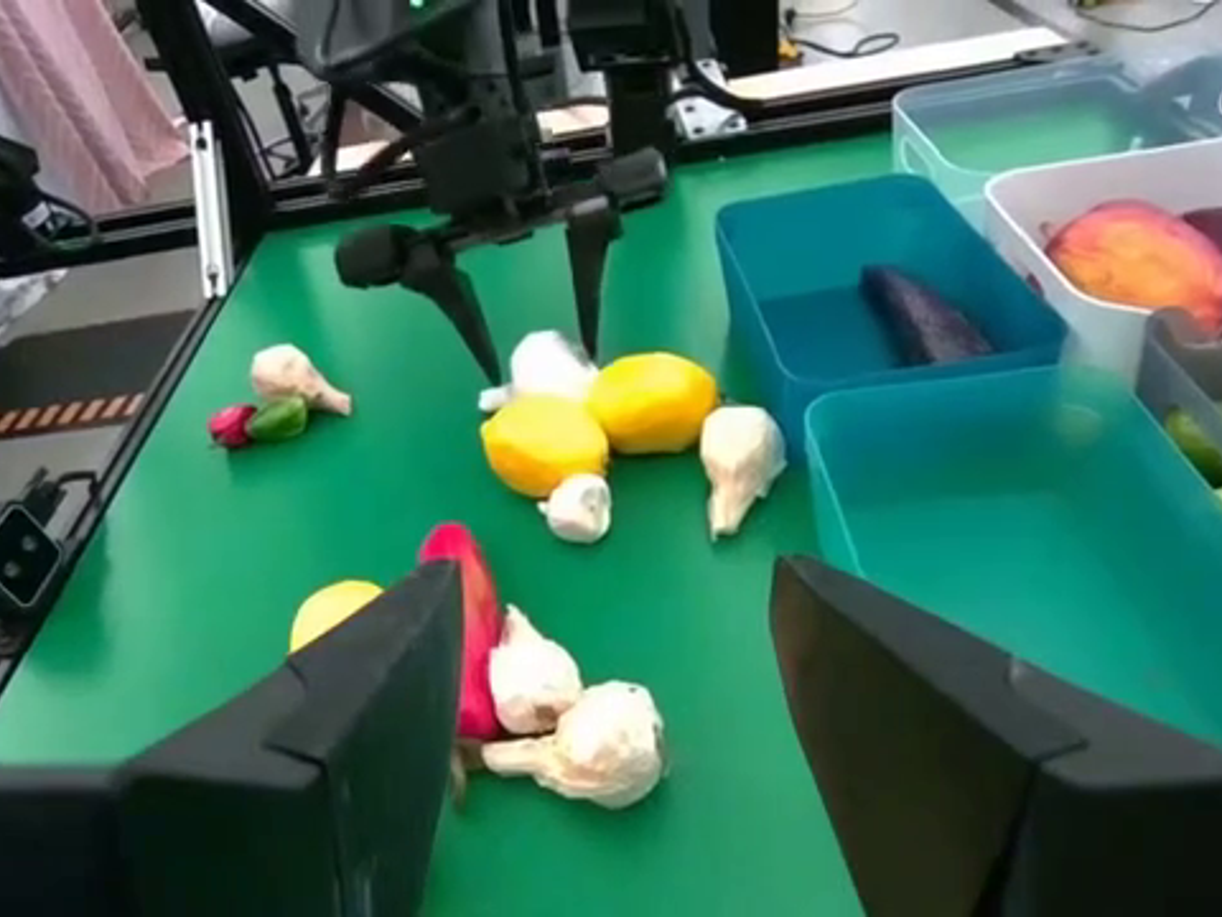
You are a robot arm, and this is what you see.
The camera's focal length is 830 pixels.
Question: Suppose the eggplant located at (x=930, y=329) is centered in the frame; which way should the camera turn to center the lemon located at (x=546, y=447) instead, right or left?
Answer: Left

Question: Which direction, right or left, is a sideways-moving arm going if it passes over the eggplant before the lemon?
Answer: Left

